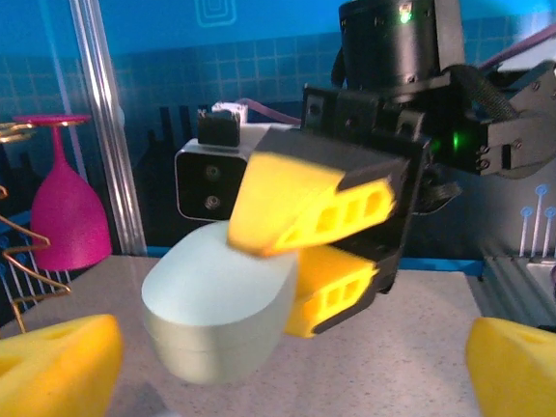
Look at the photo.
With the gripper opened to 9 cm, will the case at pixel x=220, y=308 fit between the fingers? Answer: yes
